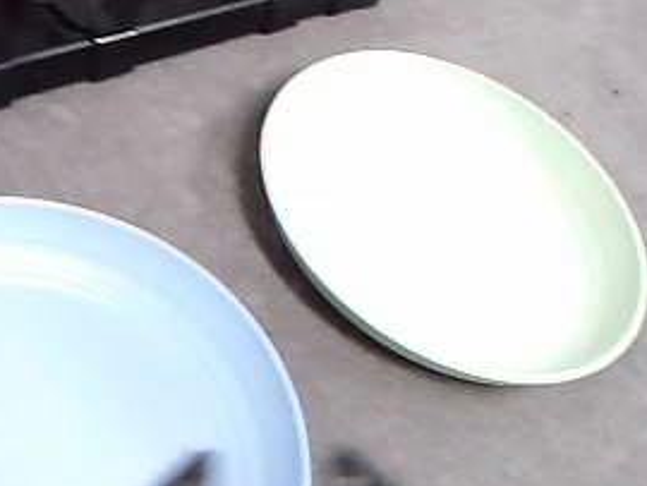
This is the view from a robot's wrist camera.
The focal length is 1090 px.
Question: Estimate depth: the green plate at x=461, y=207. Tell me briefly.
Answer: Roughly 21.6 inches.

Question: What's the z-distance of the spot at x=600, y=451 from the camera? Tell me briefly.
Answer: Looks like 19.1 inches.

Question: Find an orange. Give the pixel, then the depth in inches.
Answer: I don't see any orange in this image.

